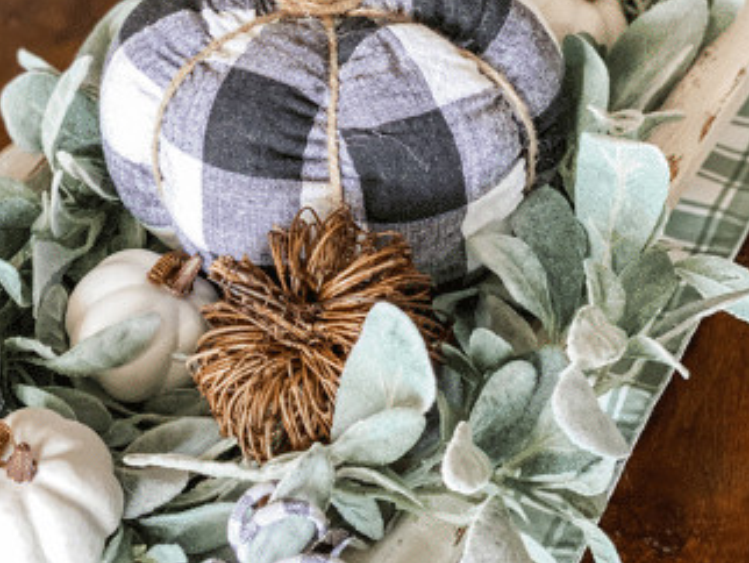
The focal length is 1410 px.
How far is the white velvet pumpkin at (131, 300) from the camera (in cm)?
53.6
